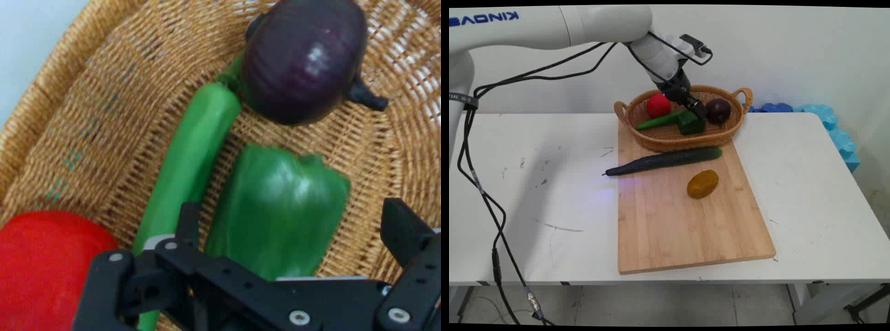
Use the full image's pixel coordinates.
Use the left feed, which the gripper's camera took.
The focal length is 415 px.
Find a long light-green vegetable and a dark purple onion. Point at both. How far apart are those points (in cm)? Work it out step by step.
Long light-green vegetable: pixel (190, 159), depth ≈ 25.3 cm
Dark purple onion: pixel (303, 58), depth ≈ 21.8 cm
Gap across the image ≈ 8.0 cm
Depth gap = 25.3 - 21.8 = 3.5 cm
Distance = sqrt(gap across the image^2 + depth gap^2) = sqrt(8.0^2 + 3.5^2) = 8.7 cm
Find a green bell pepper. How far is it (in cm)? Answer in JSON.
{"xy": [283, 207], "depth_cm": 20.6}
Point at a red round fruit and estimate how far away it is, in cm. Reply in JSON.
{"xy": [49, 269], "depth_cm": 20.6}
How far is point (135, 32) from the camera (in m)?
0.272
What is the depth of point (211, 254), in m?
0.217
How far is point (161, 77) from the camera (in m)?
0.290
